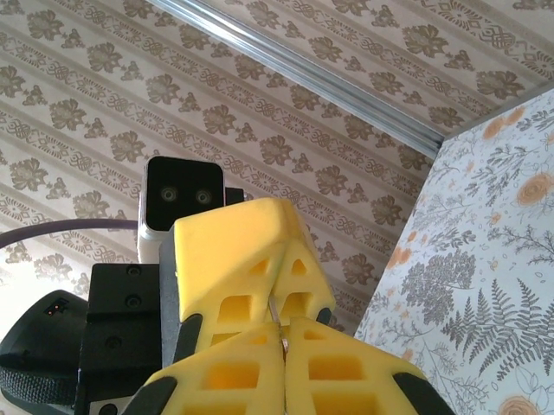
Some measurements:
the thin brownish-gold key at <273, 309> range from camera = 99 millimeters
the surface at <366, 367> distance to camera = 66 millimeters
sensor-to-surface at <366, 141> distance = 743 millimeters
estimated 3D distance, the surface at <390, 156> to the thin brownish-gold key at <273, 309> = 706 millimeters
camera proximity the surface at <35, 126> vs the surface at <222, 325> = the surface at <222, 325>
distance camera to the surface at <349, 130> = 741 millimeters
